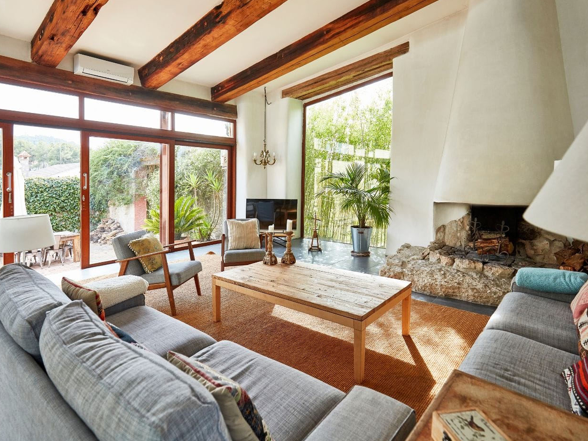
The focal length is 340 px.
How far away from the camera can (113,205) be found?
16.8 ft

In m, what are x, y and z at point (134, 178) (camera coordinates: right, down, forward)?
(-2.44, -0.65, 5.36)

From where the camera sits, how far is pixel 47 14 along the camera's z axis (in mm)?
3638

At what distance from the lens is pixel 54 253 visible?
464 centimetres

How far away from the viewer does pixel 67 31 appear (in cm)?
351

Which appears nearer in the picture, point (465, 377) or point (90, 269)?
point (465, 377)

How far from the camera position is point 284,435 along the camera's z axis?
116 centimetres

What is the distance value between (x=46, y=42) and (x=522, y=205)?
5.34 meters

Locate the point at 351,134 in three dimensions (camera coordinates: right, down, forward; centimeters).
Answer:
(109, -161, 628)

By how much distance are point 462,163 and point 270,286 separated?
2600 millimetres

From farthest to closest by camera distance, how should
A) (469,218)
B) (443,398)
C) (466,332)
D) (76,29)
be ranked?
(469,218) → (76,29) → (466,332) → (443,398)

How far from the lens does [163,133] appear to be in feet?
18.4

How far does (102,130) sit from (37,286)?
410cm

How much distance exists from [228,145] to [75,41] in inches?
126

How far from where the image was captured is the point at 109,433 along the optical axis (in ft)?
2.47

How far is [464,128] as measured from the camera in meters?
3.71

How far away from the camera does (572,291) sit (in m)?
2.23

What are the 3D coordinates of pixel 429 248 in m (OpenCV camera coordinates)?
(1.77, 0.36, 4.32)

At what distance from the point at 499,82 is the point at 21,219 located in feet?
14.2

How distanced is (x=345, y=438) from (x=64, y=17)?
4.12 m

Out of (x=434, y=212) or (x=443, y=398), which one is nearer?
(x=443, y=398)

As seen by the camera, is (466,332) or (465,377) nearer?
(465,377)

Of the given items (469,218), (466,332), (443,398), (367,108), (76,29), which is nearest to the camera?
(443,398)
